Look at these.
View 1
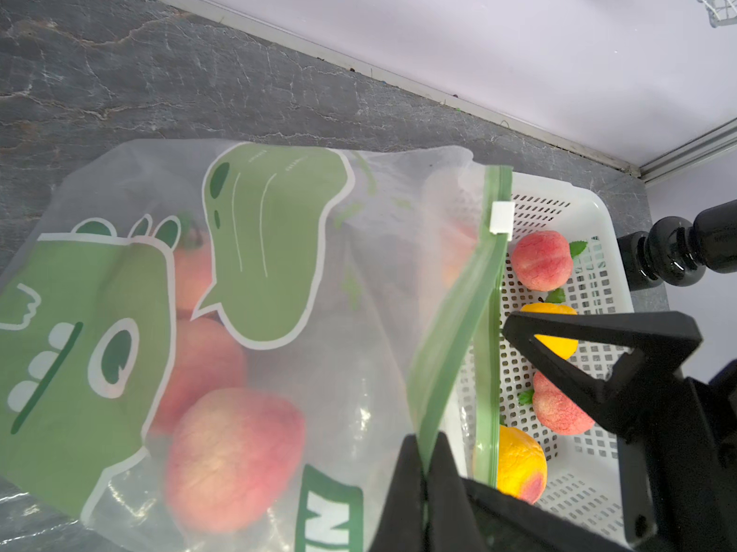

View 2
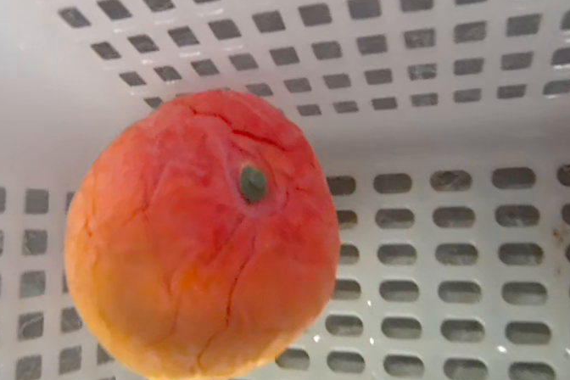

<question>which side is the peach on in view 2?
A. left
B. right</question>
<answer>A</answer>
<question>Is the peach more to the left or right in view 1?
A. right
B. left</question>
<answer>A</answer>
